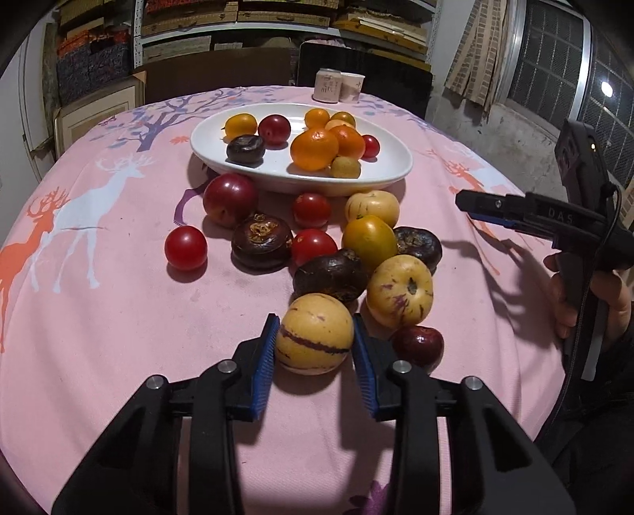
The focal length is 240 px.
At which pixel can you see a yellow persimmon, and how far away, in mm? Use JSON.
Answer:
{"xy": [369, 241], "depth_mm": 144}

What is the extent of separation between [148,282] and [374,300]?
14.1cm

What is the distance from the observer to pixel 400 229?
173mm

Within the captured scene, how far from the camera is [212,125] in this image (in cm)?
25.2

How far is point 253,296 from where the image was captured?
14.2cm

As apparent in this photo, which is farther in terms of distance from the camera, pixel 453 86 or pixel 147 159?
pixel 453 86

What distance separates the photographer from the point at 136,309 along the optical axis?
0.120 metres

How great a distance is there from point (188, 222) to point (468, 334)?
0.222 meters

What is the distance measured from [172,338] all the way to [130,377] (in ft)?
0.115

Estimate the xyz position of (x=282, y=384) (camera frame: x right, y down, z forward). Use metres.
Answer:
(-0.015, 0.061, 0.109)

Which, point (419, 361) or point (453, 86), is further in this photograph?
point (453, 86)

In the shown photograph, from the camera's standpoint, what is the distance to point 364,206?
168 mm

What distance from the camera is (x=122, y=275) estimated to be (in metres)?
0.132

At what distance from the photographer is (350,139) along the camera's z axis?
0.757ft

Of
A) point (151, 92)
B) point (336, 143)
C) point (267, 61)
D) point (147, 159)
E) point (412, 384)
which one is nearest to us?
point (412, 384)

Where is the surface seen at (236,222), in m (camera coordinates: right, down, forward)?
(-0.055, -0.027, 0.167)

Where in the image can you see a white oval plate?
(396, 166)

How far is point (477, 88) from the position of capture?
0.930 m

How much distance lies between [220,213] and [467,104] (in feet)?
5.902
